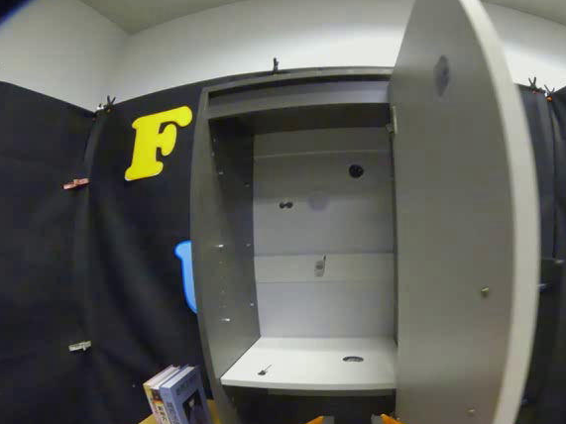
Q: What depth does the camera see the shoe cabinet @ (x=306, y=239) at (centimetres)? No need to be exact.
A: 79 centimetres
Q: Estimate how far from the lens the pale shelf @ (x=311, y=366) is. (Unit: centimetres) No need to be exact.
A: 57 centimetres
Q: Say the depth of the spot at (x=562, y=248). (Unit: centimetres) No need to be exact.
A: 87 centimetres
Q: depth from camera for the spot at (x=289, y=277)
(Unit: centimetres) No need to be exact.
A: 79 centimetres
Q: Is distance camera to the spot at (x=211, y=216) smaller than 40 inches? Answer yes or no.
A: Yes
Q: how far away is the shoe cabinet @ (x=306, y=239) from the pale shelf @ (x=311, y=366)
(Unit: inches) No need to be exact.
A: 14 inches
